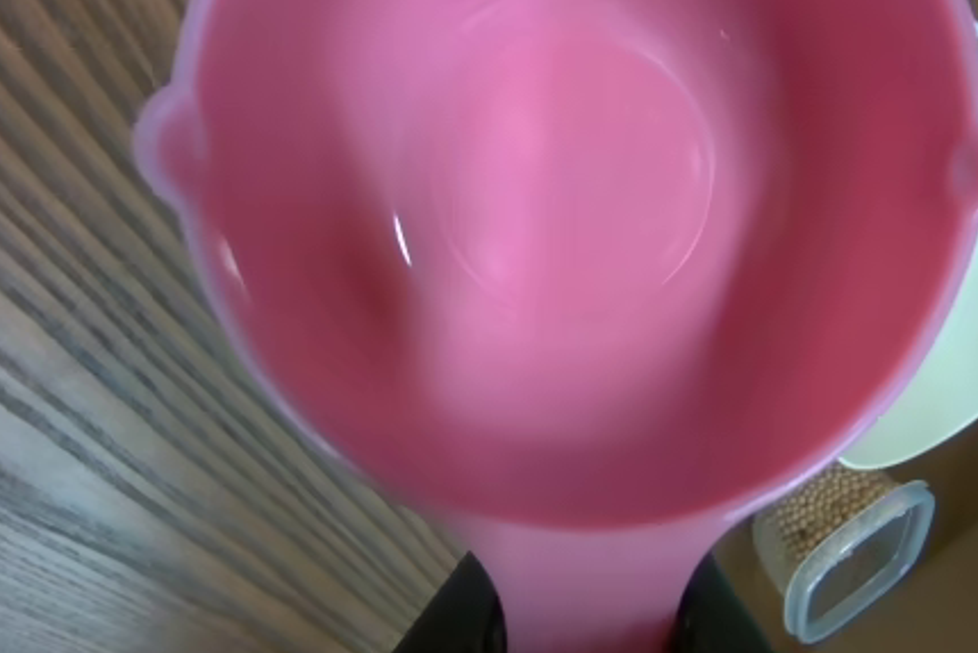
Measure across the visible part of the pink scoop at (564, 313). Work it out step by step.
Physical size ≈ 7.0 cm
Edges: (217, 313), (947, 313)
Size in pixels = 947 - 217 = 730 px
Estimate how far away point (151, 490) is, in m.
0.242
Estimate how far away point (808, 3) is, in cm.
8.1
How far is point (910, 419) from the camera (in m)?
0.307
